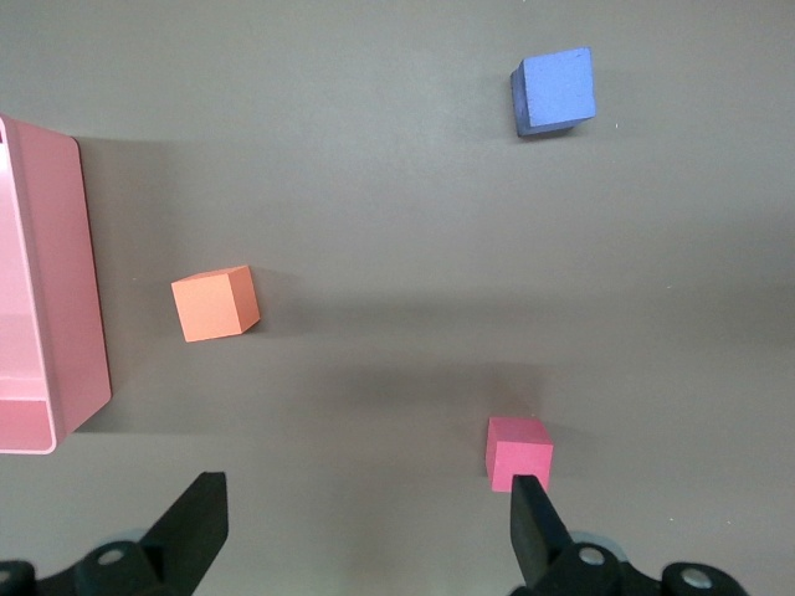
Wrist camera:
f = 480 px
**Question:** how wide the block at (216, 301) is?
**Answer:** Approx. 3.1 inches.

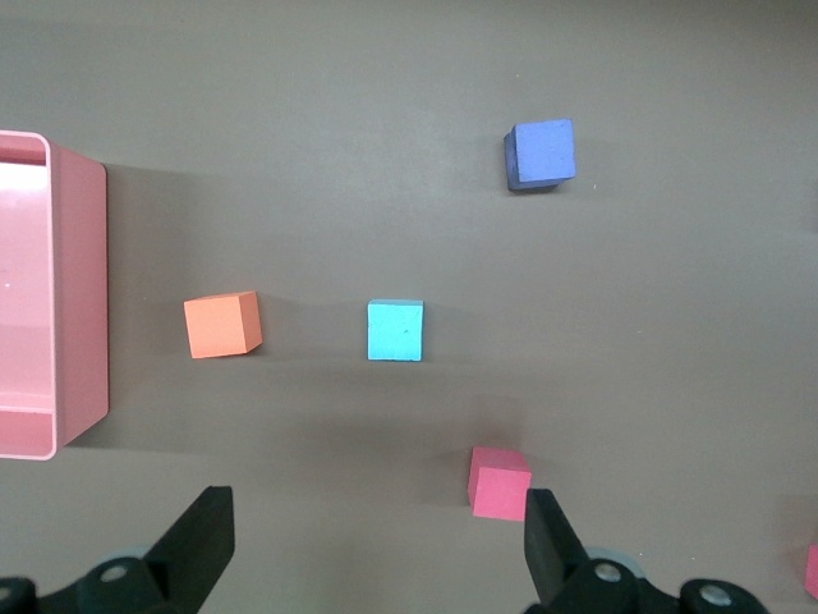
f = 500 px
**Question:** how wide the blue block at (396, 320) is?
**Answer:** Approx. 2.2 inches.

